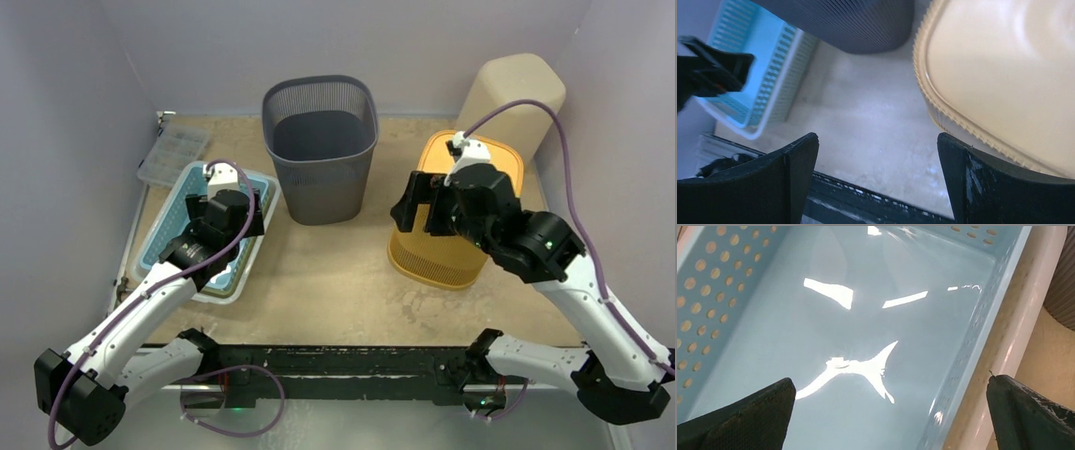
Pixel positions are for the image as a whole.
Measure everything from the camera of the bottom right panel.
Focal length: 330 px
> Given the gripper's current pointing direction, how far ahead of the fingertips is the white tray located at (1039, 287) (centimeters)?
9.0 centimeters or so.
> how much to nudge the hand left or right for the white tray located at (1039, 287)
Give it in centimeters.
My estimate is 9.4 centimeters to the right.
